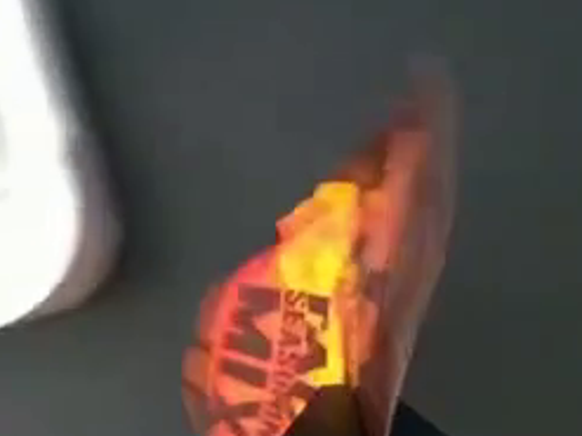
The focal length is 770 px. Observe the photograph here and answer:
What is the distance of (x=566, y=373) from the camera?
0.25m

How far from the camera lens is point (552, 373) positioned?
249mm

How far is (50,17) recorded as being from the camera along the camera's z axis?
0.26m

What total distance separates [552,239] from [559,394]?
0.05m

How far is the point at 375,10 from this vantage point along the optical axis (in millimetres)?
263

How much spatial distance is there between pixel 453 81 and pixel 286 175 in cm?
6.4

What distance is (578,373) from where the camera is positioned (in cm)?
24.9

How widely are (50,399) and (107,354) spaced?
24 millimetres

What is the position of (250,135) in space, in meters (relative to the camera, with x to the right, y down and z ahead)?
(-0.014, -0.027, 0.258)

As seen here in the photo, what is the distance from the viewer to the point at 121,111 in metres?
0.26

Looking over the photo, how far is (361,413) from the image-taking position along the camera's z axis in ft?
0.30

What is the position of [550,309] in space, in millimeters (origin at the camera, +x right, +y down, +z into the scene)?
(86, 31, 252)

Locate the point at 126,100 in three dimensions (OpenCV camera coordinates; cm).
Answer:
(-5.5, -3.9, 26.0)

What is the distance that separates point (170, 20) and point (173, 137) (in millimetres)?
39

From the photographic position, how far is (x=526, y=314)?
0.825ft

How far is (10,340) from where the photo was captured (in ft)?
0.83

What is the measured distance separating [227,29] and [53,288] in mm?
104

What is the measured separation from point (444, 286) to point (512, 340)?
0.03 meters
